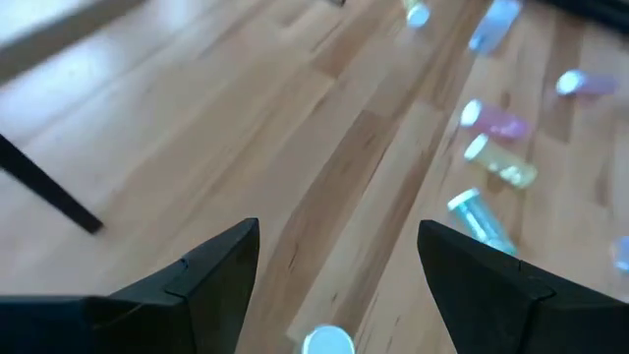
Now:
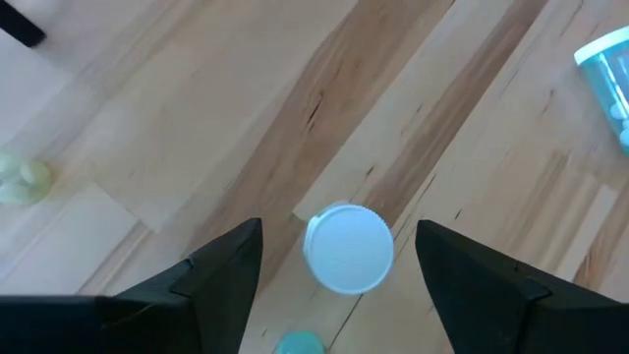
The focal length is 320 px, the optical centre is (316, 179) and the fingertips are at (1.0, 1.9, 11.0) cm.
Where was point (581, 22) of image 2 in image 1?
[450, 181]
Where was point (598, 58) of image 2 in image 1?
[462, 206]
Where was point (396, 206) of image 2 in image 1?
[355, 321]
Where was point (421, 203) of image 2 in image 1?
[371, 316]
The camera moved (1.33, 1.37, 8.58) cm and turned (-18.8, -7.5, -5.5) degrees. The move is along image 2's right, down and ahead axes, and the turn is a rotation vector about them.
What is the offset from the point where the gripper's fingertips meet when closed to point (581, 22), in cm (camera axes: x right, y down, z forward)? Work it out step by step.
In image 1: (450, 181)
Lens distortion: small
Without the rotation = (450, 181) rotated by (18.8, 7.5, 5.5) degrees = (515, 86)
Disparity in x = 515 - 581 = -66 px
Pixels from centre = 515 - 316 = 199 px
Depth = (focal length × move right - pixels from centre × move ahead) / disparity = (320 × 1.33 - 199 × 8.58) / (-66) = (425.6 - 1707.42) / (-66) = -1281.82 / (-66) = 19.4 cm
Right of the camera ≈ 16.3 cm
Down from the camera ≈ -9.7 cm
Offset = (right, down, depth) - fingertips = (16.3, -9.7, 19.4) - (1.0, 1.9, 11.0) = (15.3, -11.6, 8.4) cm
Between the fingers? no
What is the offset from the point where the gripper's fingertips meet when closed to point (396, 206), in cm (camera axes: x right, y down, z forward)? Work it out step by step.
In image 1: (355, 321)
Lens distortion: small
Without the rotation = (355, 321) rotated by (18.8, 7.5, 5.5) degrees = (385, 214)
Disparity in x = 385 - 396 = -11 px
Pixels from centre = 385 - 316 = 69 px
Depth = (focal length × move right - pixels from centre × move ahead) / disparity = (320 × 1.33 - 69 × 8.58) / (-11) = (425.6 - 592.02) / (-11) = -166.42 / (-11) = 15.1 cm
Right of the camera = (x - centre x) × depth / focal length = (396 - 316) × 15.1 / 320 = 3.8 cm
Down from the camera = (y - centre y) × depth / focal length = (206 - 179) × 15.1 / 320 = 1.3 cm
Offset = (right, down, depth) - fingertips = (3.8, 1.3, 15.1) - (1.0, 1.9, 11.0) = (2.8, -0.6, 4.1) cm
Between the fingers? no
